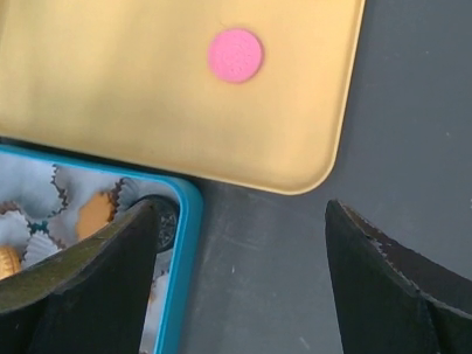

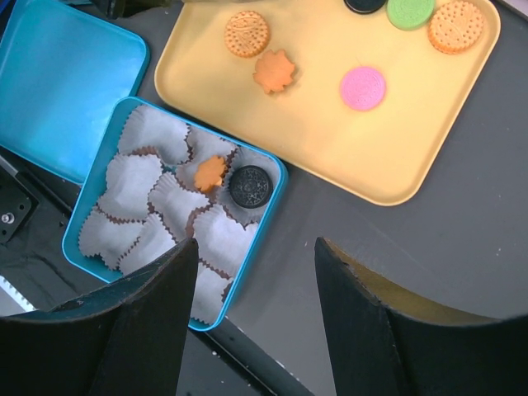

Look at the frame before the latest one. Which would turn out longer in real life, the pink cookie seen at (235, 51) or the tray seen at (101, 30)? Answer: The tray.
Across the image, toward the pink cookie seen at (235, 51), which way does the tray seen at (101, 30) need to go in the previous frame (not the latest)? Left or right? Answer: Right.
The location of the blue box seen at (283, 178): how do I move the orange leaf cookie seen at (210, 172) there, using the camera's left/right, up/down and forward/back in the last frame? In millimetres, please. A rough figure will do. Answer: Right: 74 mm; down: 8 mm; back: 28 mm.
